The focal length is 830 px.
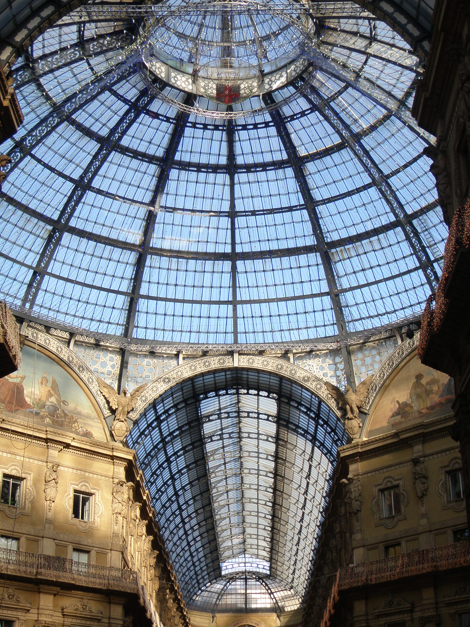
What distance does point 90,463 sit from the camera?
150 ft

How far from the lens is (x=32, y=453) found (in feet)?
142

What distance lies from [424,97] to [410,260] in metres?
23.6

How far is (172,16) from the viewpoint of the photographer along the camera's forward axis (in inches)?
1675

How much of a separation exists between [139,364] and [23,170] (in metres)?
13.6

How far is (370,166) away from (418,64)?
8.70m

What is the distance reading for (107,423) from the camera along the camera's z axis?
159ft

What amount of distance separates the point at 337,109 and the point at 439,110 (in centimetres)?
2204

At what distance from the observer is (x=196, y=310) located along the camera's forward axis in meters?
54.3

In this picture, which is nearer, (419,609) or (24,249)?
(419,609)

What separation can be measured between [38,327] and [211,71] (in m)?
17.5

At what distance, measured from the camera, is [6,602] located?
1512 inches

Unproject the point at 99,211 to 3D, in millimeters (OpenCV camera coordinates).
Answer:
(-8247, -6175, 50641)

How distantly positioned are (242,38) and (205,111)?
441 centimetres

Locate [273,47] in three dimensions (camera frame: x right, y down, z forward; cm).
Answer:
(213, -1462, 4607)

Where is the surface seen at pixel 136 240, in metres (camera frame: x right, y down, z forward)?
(-6.23, -4.58, 52.46)

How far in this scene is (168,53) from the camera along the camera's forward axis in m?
46.1

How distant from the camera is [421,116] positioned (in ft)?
90.2

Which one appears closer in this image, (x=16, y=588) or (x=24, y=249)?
(x=16, y=588)

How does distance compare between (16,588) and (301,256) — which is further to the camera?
(301,256)

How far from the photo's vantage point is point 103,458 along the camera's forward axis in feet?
152
